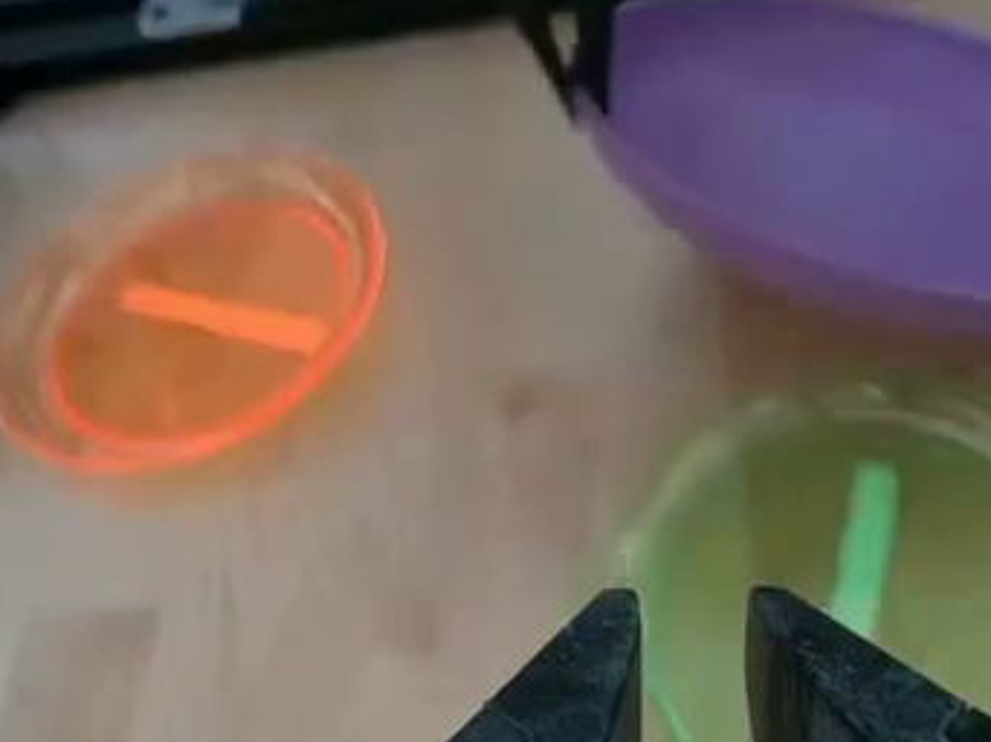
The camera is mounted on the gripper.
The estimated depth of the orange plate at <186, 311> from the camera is 366 mm.
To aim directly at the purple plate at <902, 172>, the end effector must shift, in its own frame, up.
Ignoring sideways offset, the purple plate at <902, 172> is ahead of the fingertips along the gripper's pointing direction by 207 mm.
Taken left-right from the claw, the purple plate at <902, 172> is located 79 mm to the right.
